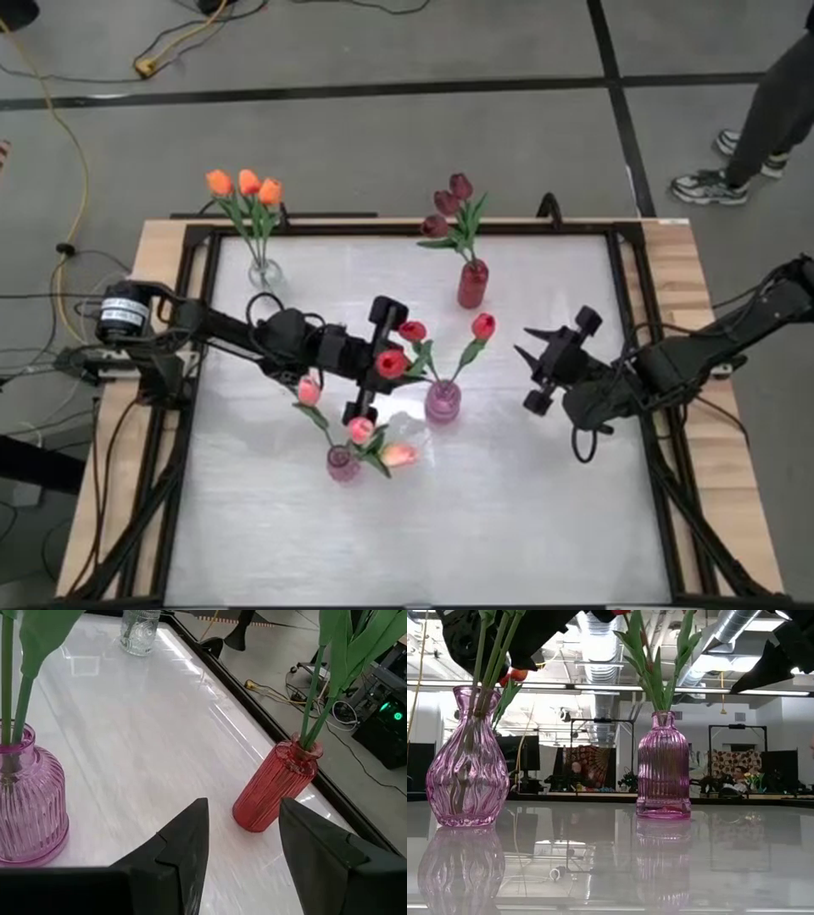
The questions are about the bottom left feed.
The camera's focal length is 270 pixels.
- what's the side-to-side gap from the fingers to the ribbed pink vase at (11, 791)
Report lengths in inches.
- left: 5.7 inches
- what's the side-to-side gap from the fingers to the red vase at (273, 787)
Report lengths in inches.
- right: 1.9 inches
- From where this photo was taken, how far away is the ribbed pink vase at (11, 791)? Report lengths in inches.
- approx. 7.0 inches
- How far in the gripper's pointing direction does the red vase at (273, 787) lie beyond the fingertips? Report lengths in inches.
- approx. 6.6 inches
